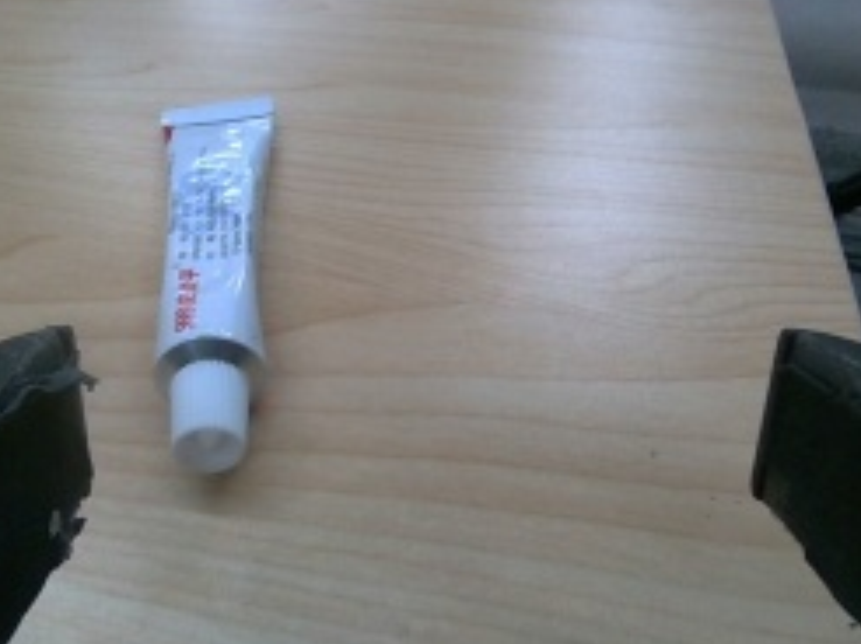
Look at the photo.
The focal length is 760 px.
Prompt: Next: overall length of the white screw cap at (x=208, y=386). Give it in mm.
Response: About 20mm.

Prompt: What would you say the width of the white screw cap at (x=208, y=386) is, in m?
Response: That'd be about 0.013m.

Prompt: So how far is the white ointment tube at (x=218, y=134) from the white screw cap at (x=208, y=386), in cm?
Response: Estimated: 10.2cm.

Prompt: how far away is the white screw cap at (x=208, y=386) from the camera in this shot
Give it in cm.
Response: That's 14.0cm.

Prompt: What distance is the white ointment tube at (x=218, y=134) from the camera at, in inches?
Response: I'd say 8.6in.

